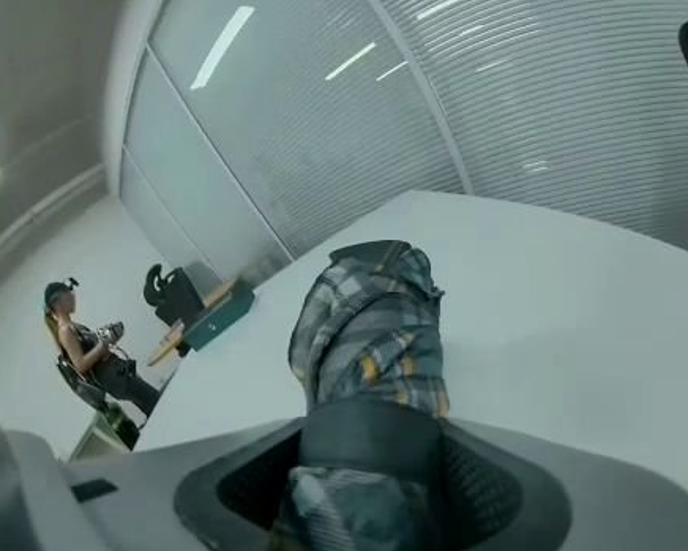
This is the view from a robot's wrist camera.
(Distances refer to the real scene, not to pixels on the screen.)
straight-line distance the spot at <226, 376> to the spot at <540, 136> = 105.1 cm
the spot at <226, 376> observed depth = 42.1 cm
viewer distance to the spot at <229, 254> = 176.9 cm
range to the spot at <314, 212> = 116.9 cm
more distant: the spot at <540, 136> or the spot at <303, 146> = the spot at <303, 146>
deeper object, the spot at <270, 243> vs the spot at <186, 408> = the spot at <270, 243>
